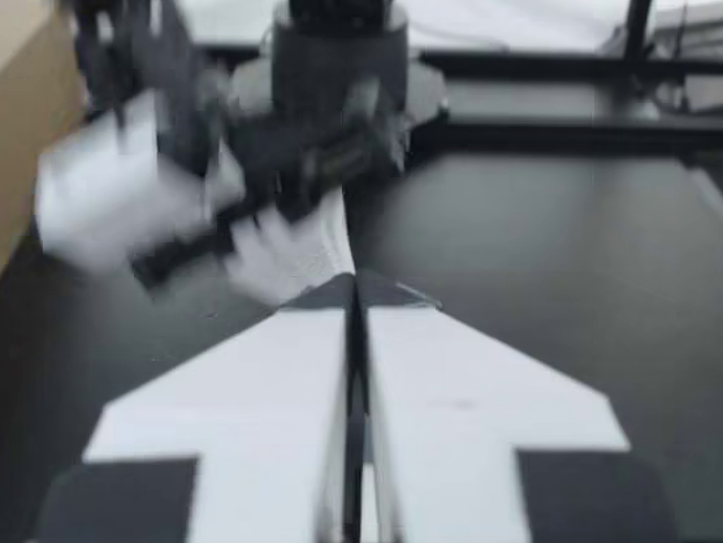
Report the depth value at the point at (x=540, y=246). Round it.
0.61 m
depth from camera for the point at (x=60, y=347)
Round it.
0.51 m
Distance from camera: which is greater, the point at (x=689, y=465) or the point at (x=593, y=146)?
the point at (x=593, y=146)
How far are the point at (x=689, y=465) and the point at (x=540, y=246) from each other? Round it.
0.21 m
